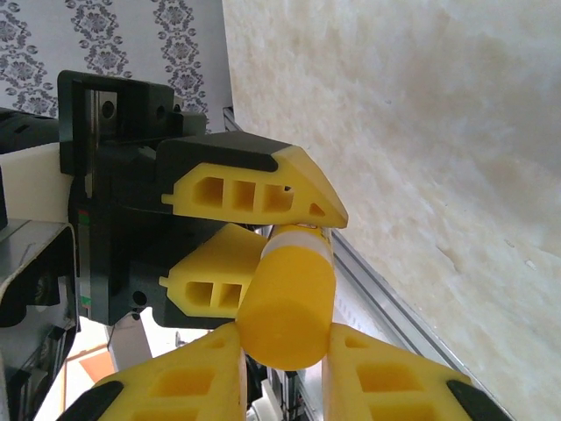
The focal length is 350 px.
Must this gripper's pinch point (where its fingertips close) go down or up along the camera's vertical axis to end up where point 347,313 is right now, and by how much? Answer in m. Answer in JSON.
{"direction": "down", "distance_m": 0.096}

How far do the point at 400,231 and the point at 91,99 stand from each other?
0.263m

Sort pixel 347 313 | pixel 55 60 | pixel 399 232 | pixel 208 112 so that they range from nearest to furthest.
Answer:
pixel 399 232 < pixel 347 313 < pixel 55 60 < pixel 208 112

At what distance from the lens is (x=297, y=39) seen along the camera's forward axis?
380 millimetres

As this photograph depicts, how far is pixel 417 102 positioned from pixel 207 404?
248 mm

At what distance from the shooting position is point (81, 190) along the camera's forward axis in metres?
0.124

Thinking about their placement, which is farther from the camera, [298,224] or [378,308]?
[378,308]

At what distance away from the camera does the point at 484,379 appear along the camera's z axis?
26.3 centimetres

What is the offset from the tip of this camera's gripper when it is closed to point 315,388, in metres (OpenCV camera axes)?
(0.070, 0.319, 0.606)

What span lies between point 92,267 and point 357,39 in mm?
268

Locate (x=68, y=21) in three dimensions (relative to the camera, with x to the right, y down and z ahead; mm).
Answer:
(-349, -318, 562)

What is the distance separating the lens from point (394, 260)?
330 mm

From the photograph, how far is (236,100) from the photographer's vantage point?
65.2 cm

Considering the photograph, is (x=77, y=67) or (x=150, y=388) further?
(x=77, y=67)

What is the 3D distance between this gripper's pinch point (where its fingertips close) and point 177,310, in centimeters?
5.5

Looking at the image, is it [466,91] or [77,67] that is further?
[77,67]

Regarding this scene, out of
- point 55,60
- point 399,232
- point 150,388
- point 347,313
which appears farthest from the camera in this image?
point 55,60

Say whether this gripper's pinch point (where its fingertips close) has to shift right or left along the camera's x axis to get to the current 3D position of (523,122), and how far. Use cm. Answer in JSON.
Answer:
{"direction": "right", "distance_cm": 13.1}

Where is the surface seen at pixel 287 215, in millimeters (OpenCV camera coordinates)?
(2, 0, 123)

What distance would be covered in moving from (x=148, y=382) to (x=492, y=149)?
0.719ft

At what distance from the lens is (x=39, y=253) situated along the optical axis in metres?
0.083

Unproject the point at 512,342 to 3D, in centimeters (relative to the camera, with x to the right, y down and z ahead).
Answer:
(15.7, 8.7, 23.1)

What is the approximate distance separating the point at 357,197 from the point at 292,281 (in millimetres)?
283

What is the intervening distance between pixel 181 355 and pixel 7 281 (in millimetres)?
39

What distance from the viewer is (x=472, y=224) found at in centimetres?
23.3

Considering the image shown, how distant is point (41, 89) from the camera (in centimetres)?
59.5

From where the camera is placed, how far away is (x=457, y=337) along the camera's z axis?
0.279m
